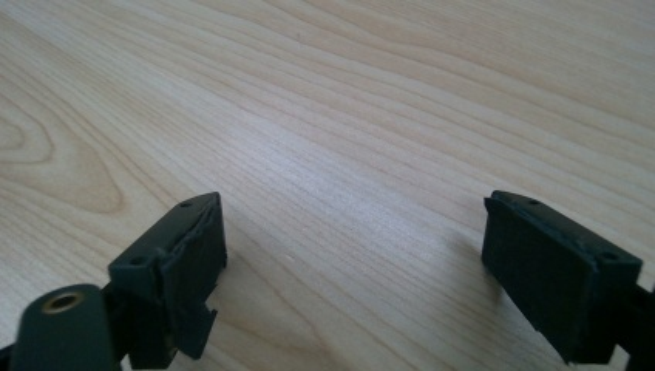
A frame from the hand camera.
1. If I'm looking through this camera, how far away is pixel (238, 351)?
0.093 m
2. If I'm looking through this camera, how far away is pixel (186, 152)?
0.122 m
3. How far does pixel (485, 102) lie from the point of view of this shot?
0.135 m
4. Camera distance of pixel (264, 238)?
0.108 m
5. closer one? pixel (456, 234) / pixel (325, 20)
pixel (456, 234)
6. What is the true 3D distance from pixel (456, 234) to pixel (485, 102)?
0.059 m
7. Please give distance of pixel (186, 152) from pixel (264, 238).
0.045 m
